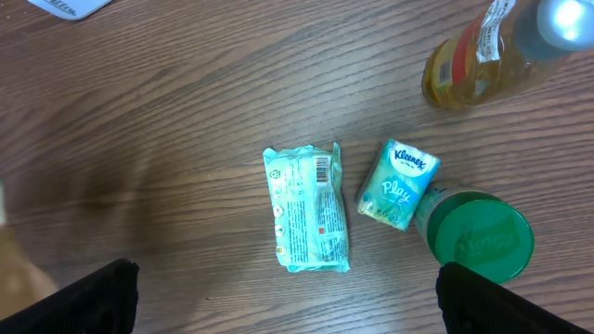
Query: how wide would u say the teal packet at (303, 168) is
Measure in metres.
Result: 0.070 m
Query: Check the length of the teal packet at (303, 168). Measure in metres.
Result: 0.121 m
Query: closest to cam between the green-lidded jar and the teal packet at (303, 168)?
Result: The green-lidded jar
Query: Between the green-lidded jar at (475, 231) and the teal packet at (303, 168), what's the distance, in metres?
Result: 0.151 m
